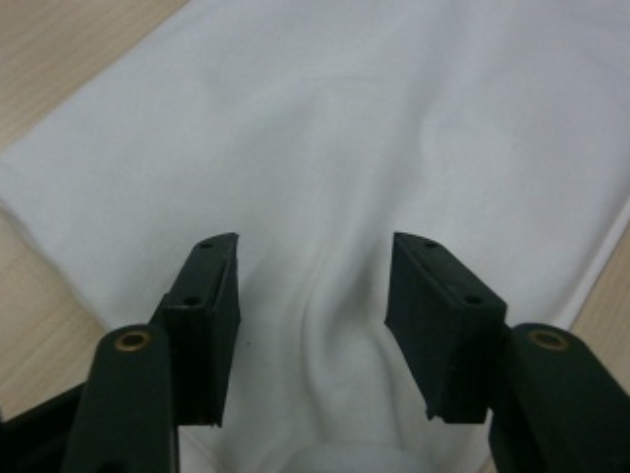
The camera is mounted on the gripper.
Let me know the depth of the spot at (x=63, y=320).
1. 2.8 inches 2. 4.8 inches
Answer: 2.
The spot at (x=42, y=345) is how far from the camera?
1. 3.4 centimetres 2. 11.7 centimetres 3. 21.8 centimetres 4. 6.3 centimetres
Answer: 2.
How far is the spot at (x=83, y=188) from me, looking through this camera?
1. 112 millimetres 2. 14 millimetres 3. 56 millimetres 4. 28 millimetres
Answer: 1.
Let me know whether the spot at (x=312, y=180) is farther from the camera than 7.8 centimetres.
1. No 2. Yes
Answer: 2.
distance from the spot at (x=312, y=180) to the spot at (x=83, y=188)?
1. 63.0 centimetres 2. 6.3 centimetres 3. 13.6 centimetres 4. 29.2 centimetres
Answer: 2.
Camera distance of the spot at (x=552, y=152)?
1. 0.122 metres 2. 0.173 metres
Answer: 1.
